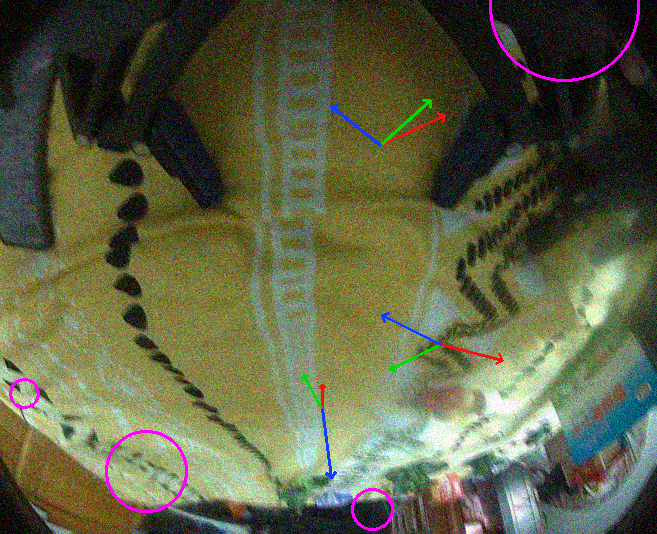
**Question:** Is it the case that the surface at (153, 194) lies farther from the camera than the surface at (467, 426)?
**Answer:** no

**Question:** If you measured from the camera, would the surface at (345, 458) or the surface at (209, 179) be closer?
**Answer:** the surface at (209, 179)

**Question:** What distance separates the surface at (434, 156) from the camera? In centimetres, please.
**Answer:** 8.5 centimetres

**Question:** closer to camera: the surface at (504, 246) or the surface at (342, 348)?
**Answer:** the surface at (504, 246)

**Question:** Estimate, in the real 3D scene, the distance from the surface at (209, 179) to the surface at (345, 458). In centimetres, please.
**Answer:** 37.0 centimetres

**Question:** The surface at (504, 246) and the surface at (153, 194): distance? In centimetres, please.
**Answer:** 16.6 centimetres

